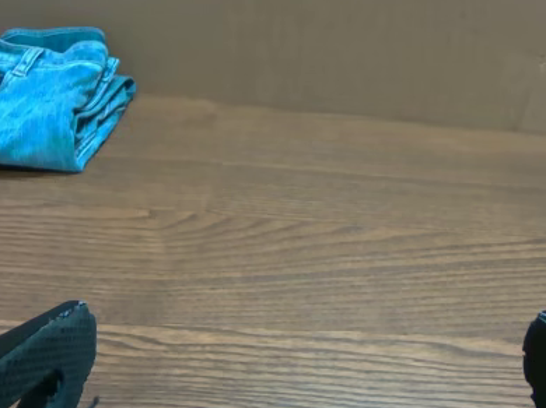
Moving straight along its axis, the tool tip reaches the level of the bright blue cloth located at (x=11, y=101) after 34 cm.
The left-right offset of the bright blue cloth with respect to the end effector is 29 cm to the left.
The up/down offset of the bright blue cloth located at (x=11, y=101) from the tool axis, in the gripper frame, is 6 cm down.
